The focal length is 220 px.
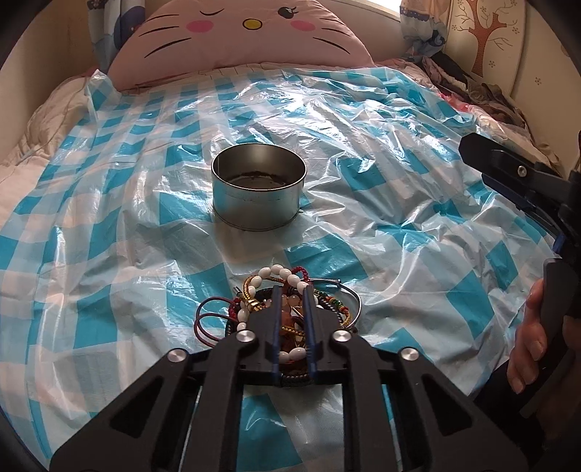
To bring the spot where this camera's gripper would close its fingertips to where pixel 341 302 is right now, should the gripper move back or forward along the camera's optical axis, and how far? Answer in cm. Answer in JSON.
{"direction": "forward", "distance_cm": 4.0}

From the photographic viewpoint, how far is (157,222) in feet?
0.64

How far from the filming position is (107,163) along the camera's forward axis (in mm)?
265

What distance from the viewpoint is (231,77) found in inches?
23.84

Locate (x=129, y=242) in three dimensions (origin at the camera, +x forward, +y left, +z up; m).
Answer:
(0.184, 0.160, -0.006)

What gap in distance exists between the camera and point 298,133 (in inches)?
12.93

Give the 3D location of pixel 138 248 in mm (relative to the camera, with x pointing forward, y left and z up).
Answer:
(183, 147, -12)

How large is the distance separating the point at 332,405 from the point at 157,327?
12.5cm

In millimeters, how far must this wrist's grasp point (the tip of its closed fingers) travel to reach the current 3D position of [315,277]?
61

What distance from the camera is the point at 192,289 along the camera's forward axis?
0.17 meters

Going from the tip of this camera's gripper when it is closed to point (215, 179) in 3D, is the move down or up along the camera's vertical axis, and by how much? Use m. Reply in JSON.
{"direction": "up", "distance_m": 0.088}

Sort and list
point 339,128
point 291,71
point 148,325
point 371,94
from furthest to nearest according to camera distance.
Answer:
1. point 291,71
2. point 371,94
3. point 339,128
4. point 148,325

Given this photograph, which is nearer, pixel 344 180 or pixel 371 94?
pixel 344 180

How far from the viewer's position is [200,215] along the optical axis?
21.9 cm

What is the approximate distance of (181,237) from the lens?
19.4 cm

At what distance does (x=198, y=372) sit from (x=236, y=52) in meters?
0.94

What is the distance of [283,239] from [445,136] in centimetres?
48.8

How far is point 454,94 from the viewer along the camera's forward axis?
0.79m

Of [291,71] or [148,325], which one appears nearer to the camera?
[148,325]

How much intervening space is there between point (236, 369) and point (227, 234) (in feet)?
0.54

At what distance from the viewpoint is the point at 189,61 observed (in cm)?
57.6

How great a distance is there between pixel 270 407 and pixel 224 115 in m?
0.47

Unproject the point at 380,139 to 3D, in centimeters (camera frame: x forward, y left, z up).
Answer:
(33.7, -15.8, 16.7)

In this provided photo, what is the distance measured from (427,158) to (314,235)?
263mm

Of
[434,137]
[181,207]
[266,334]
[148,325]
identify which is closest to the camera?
[266,334]

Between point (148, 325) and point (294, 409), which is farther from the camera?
point (148, 325)

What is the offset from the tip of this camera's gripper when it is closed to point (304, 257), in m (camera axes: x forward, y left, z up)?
(0.068, -0.014, 0.016)
